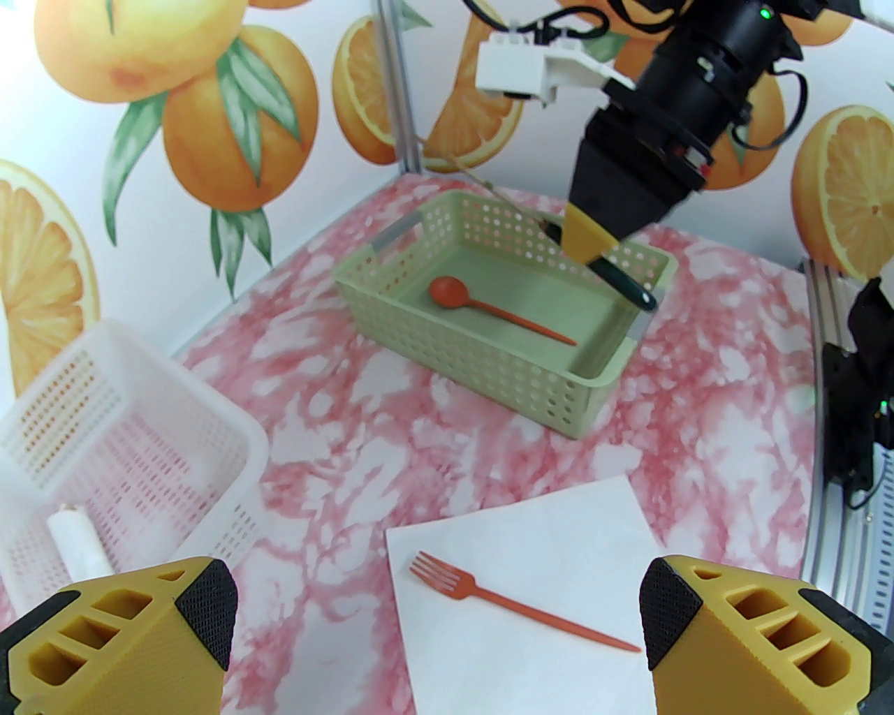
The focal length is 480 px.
Is it the spoon at (448, 291) or the napkin at (573, 552) that is closer to the gripper's fingertips?
=> The napkin
To reach the spoon at (448, 291), which is stationary, would the fork at (448, 579) move closer to the camera or farther from the camera?
=> Farther
As pictured, is the fork at (448, 579) to the right or the left of the gripper fingers?
=> Right
To get to the spoon at (448, 291), does the fork at (448, 579) need to travel up or down in the frame?
=> Up
